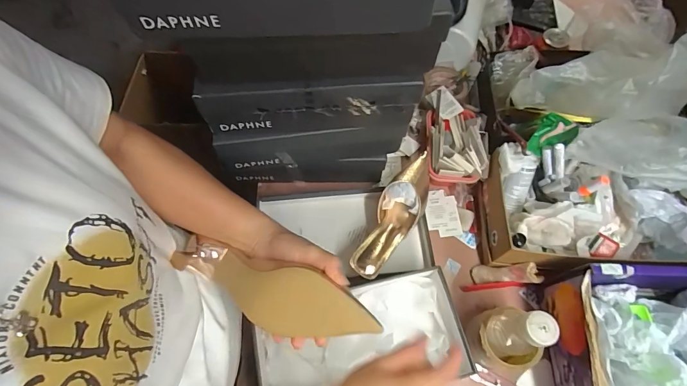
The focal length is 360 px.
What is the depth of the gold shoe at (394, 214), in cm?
61.7
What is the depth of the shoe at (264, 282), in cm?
38.9
